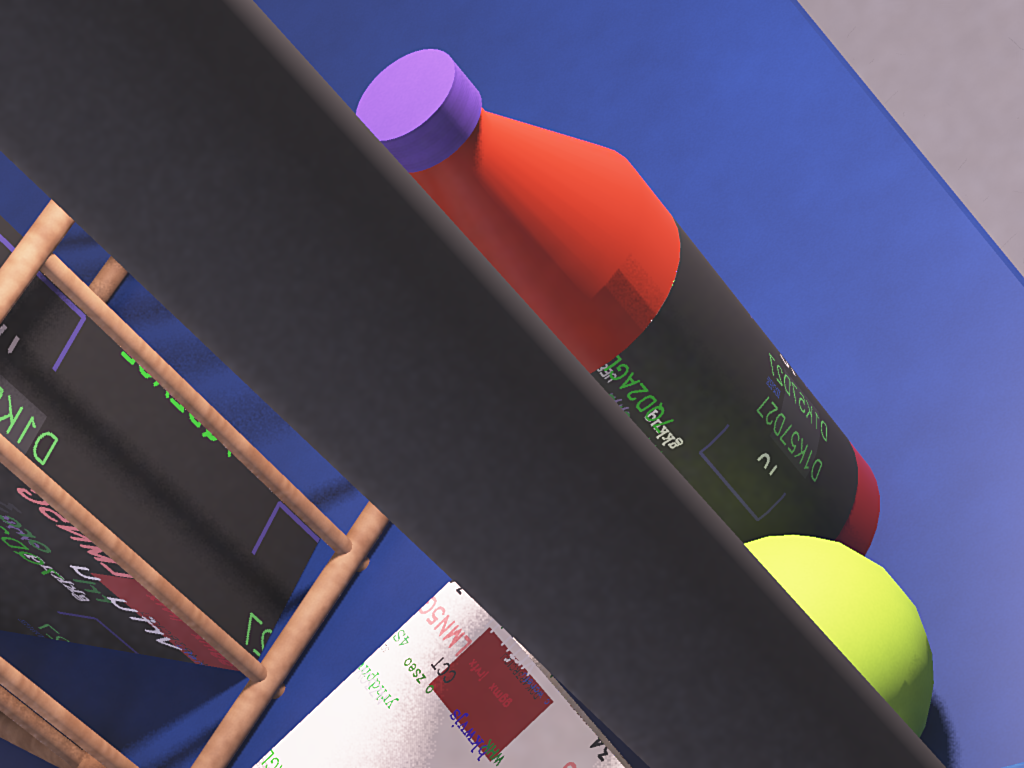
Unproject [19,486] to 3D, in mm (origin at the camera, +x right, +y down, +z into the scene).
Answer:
(-152, 32, 864)

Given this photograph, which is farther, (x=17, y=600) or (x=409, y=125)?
(x=17, y=600)

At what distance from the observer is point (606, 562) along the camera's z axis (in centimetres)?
44.6

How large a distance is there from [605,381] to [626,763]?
0.447ft

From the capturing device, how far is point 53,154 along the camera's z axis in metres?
0.372

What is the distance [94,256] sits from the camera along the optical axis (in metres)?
1.129

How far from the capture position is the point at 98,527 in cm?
85.2

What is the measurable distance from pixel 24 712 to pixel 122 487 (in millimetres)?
88

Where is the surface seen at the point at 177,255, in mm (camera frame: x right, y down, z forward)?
(-46, -18, 387)

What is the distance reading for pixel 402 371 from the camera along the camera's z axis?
0.409 metres

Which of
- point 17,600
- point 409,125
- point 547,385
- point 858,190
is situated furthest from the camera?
point 17,600

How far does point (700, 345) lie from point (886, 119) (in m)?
0.202

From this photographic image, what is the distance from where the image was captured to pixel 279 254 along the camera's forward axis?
0.389m

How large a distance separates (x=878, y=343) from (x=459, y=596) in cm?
15.2

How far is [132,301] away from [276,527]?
7.60 inches

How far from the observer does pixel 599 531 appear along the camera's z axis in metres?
0.443

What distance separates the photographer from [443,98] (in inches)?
27.51

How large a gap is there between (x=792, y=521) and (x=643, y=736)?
0.318 m

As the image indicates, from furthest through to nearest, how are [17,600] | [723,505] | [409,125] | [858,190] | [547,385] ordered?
[17,600] → [858,190] → [723,505] → [409,125] → [547,385]

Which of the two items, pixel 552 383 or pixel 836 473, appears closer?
pixel 552 383

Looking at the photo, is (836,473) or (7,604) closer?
(836,473)

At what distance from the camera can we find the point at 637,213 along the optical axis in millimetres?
731

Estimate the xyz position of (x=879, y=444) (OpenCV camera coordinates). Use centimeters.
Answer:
(11.1, 1.8, 84.0)
